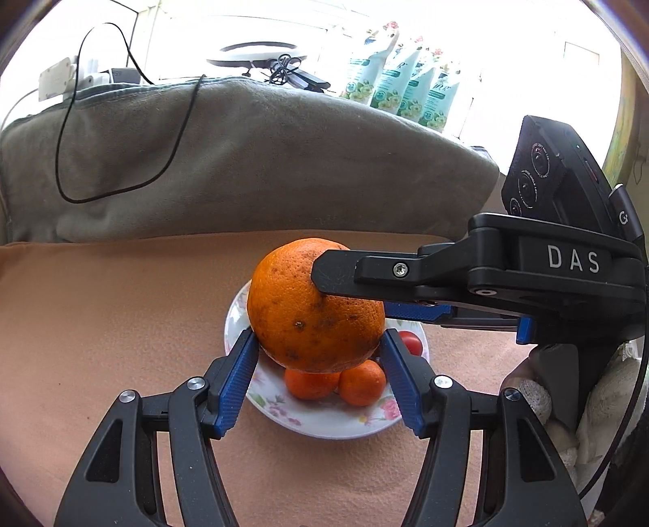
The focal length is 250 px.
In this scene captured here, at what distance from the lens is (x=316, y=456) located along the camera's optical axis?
144mm

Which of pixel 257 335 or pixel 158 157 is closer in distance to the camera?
pixel 257 335

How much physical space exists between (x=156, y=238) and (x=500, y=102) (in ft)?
5.754

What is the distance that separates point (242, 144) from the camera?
215 mm

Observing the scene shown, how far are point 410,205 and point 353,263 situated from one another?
0.304m

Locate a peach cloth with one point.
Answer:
(101, 324)

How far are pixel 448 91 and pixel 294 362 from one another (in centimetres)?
58.4

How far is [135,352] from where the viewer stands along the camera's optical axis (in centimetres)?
16.5

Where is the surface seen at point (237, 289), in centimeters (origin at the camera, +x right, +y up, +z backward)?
(-8.5, -2.1, -24.8)

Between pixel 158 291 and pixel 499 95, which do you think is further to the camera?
pixel 499 95

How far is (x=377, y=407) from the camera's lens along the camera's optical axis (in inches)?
6.55

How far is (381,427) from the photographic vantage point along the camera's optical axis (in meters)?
0.144

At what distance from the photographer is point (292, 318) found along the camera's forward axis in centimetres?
10.4

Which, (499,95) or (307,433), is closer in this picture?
(307,433)

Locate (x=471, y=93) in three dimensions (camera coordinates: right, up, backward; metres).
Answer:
(0.832, 0.965, -0.914)

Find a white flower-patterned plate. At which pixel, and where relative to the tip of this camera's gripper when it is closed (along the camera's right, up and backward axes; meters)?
(324,425), offset (0.004, -0.071, -0.014)

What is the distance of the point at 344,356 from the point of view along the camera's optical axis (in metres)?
0.107

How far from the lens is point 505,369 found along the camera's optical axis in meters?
0.233

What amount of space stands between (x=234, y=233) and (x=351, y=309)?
228mm
